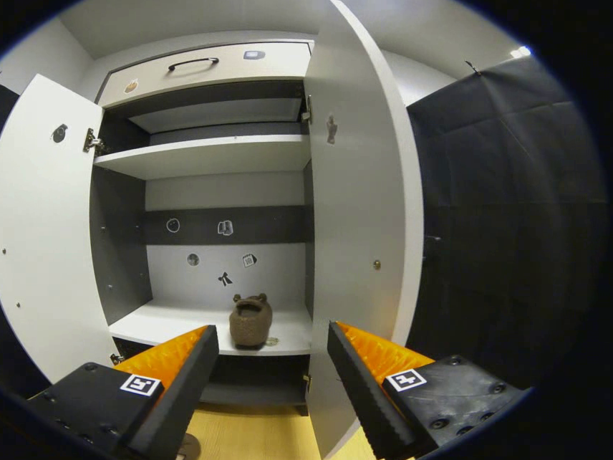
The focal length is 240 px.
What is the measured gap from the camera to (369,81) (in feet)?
0.473

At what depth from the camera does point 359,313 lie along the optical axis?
201 millimetres

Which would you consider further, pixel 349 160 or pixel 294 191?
pixel 294 191

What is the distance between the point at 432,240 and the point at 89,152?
4.499 ft

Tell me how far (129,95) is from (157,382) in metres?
0.559

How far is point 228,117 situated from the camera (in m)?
0.557

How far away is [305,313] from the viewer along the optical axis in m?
0.598

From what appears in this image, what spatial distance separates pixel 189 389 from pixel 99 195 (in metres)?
0.531

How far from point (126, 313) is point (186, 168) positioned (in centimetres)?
49.1

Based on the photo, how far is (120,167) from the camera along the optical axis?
15.69 inches

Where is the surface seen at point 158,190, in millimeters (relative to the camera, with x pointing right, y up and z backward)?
(-469, 144, -615)

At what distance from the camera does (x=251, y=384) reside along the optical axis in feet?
1.513

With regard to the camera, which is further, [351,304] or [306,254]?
[306,254]

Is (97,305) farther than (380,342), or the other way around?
(97,305)

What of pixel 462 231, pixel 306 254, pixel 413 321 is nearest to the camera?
pixel 306 254

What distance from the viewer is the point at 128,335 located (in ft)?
1.113

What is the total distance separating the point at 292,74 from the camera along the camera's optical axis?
368mm

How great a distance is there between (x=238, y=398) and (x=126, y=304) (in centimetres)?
40.9

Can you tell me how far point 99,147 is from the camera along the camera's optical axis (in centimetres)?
30.8

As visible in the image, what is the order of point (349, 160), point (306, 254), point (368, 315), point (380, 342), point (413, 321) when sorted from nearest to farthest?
point (380, 342)
point (368, 315)
point (349, 160)
point (306, 254)
point (413, 321)

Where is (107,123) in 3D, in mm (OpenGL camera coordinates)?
(-442, 285, -322)

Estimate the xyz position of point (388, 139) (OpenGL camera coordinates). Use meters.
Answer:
(0.060, 0.070, -0.142)

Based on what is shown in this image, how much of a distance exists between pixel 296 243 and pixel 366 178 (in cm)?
52.1
